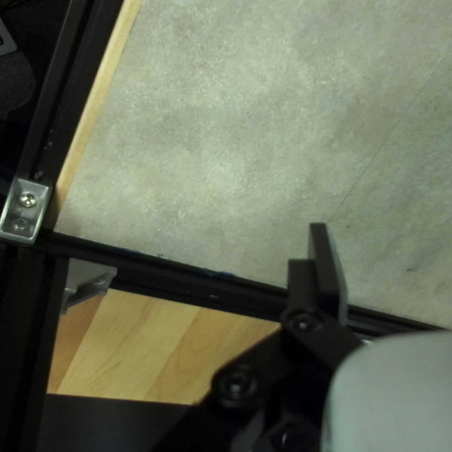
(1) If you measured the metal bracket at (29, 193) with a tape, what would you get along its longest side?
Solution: 3.4 centimetres.
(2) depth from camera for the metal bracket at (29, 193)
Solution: 24.8 centimetres.
